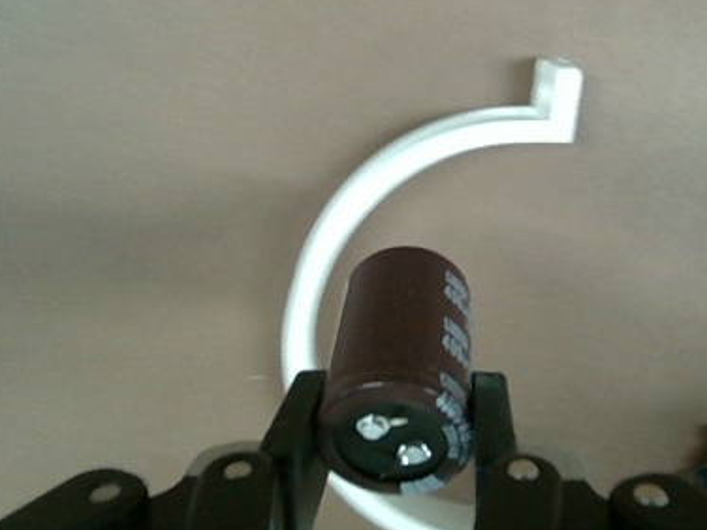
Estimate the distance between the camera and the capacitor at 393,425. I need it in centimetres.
13.7 centimetres
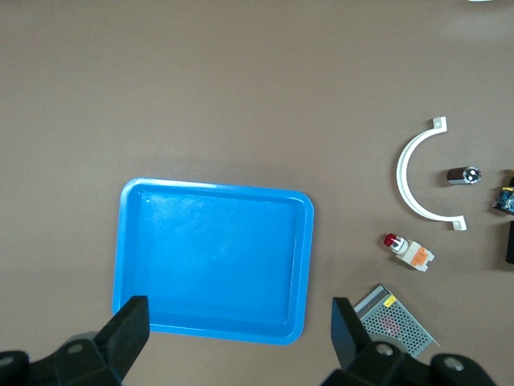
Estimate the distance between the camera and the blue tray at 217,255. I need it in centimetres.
56.0 centimetres
